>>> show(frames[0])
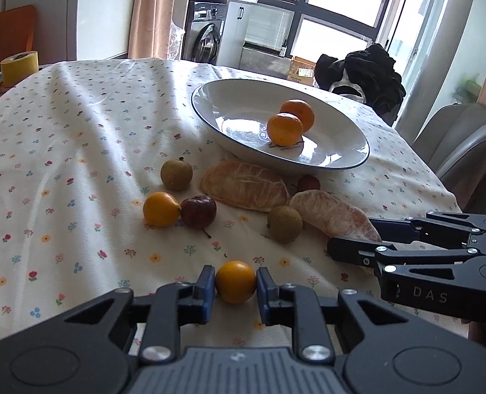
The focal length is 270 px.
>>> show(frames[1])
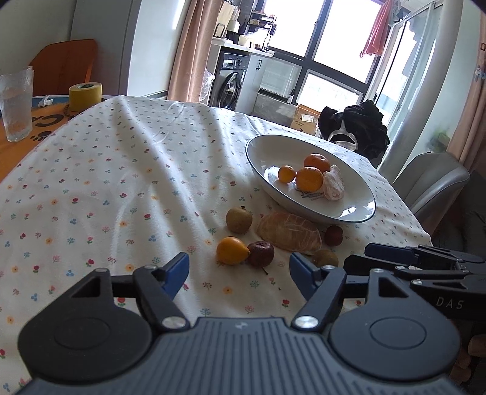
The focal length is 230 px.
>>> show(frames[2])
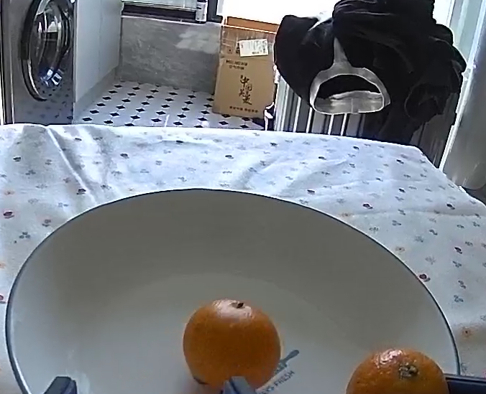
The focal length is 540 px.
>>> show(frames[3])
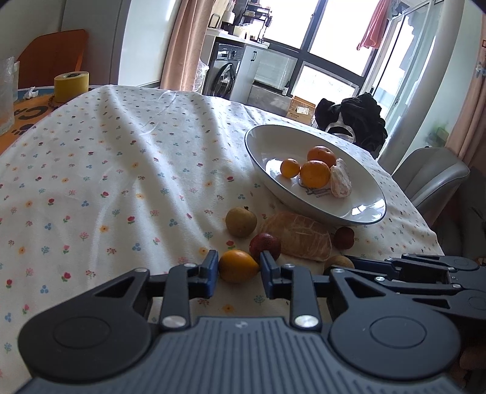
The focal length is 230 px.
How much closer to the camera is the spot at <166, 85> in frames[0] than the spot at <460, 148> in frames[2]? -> 936mm.
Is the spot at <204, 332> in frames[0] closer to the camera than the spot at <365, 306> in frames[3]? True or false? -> False.
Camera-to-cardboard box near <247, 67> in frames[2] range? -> 2424mm.
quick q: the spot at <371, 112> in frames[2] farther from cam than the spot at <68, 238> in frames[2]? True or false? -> True.
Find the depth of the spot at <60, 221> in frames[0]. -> 168mm.
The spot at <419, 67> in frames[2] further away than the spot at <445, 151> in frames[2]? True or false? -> False.
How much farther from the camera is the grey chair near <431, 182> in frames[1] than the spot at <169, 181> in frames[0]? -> 646mm.
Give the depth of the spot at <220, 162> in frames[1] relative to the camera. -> 317mm.
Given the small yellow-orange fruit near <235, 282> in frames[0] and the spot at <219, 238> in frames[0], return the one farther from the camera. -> The spot at <219, 238> in frames[0].
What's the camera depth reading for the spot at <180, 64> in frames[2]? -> 2827mm.
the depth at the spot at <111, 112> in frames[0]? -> 297mm.
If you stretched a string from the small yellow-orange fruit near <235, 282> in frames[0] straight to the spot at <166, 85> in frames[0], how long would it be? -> 325mm.
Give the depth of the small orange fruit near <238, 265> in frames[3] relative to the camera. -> 143mm.
